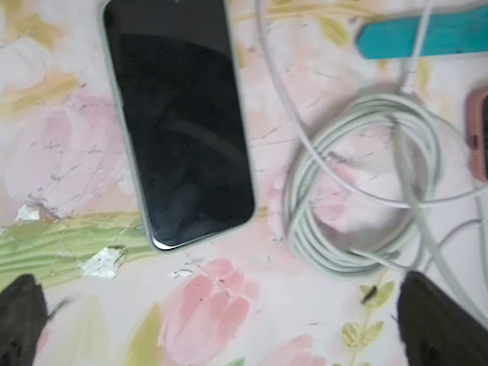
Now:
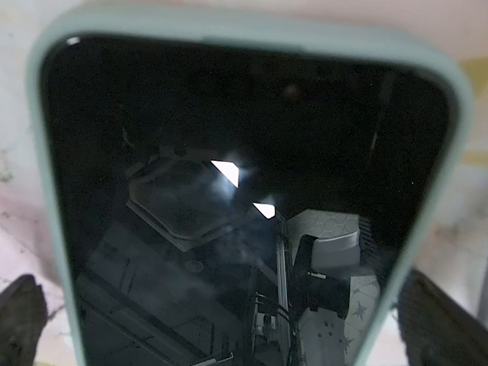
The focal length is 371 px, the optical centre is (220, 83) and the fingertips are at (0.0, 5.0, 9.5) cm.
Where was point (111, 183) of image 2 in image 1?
[128, 62]
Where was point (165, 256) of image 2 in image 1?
[152, 93]
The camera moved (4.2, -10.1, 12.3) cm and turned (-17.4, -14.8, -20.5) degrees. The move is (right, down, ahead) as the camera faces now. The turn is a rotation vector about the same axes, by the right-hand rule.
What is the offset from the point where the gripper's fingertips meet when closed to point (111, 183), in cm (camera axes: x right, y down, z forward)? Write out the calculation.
Match in image 1: (128, 62)
Lens distortion: small
Without the rotation = (128, 62) rotated by (17.4, 14.8, 20.5) degrees = (256, -69)
Shift in y = -69 - 183 = -252 px
Pixels from centre = -69 - 83 = -152 px
Depth = (focal length × move down - pixels from centre × move ahead) / shift = (371 × (-10.1) - (-152) × 12.3) / (-252) = (-3747.1 - (-1869.6)) / (-252) = -1877.5 / (-252) = 7.5 cm
Right of the camera = (x - centre x) × depth / focal length = (111 - 220) × 7.5 / 371 = -2.2 cm
Down from the camera = (y - centre y) × depth / focal length = (183 - 83) × 7.5 / 371 = 2.0 cm
From the fingertips = (right, down, depth) - fingertips = (-2.2, 2.0, 7.5) - (0.0, 5.0, 9.5) = (-2.2, -3.0, -2.0) cm
Would the fingertips close on that exact spot? no
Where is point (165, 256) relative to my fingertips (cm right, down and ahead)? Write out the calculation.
Match in image 1: (152, 93)
Lens distortion: small
Without the rotation = (152, 93) rotated by (17.4, 14.8, 20.5) degrees = (268, -28)
Shift in y = -28 - 256 = -284 px
Pixels from centre = -28 - 83 = -111 px
Depth = (focal length × move down - pixels from centre × move ahead) / shift = (371 × (-10.1) - (-111) × 12.3) / (-284) = (-3747.1 - (-1365.3)) / (-284) = -2381.8 / (-284) = 8.4 cm
Right of the camera ≈ -1.2 cm
Down from the camera ≈ 3.6 cm
From the fingertips = (right, down, depth) - fingertips = (-1.2, 3.6, 8.4) - (0.0, 5.0, 9.5) = (-1.2, -1.4, -1.1) cm
Would the fingertips close on that exact spot? maybe
